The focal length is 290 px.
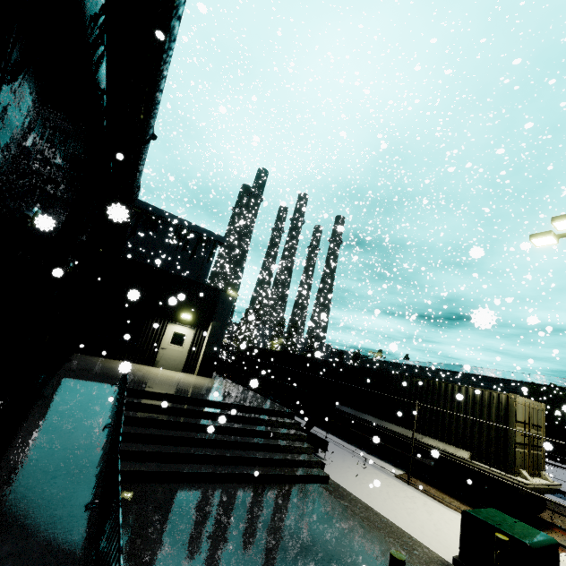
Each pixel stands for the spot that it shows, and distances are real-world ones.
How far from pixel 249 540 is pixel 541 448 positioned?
472 inches

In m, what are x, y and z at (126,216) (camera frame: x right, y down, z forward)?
(-1.36, -0.58, 2.49)

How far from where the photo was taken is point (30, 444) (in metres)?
5.29

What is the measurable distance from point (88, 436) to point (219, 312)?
438 inches

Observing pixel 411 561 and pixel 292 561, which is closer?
pixel 292 561

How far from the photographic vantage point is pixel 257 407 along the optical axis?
10.9 m

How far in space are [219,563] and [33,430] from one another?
4.36m

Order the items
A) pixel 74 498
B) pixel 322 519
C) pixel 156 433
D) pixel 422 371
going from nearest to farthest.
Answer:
1. pixel 74 498
2. pixel 322 519
3. pixel 156 433
4. pixel 422 371

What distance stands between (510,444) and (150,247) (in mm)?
31830

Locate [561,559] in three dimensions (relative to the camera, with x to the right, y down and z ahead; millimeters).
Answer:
(7583, 7530, 7803)

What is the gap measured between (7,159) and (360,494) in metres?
12.4

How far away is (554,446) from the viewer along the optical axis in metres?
31.2

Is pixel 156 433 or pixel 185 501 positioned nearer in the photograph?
pixel 185 501

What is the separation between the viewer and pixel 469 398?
11497 millimetres

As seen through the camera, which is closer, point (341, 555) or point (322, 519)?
point (341, 555)

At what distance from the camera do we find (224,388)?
45.2ft

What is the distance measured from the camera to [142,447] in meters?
7.26

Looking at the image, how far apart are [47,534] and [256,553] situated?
10.9ft

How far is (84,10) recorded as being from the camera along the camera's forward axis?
18.6 feet

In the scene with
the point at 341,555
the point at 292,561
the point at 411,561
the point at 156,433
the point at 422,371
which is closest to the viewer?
the point at 292,561

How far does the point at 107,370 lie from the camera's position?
10.9 meters

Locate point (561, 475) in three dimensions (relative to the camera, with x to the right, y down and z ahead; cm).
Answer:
(2394, 1654, 2464)

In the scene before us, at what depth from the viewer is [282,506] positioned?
7036 mm
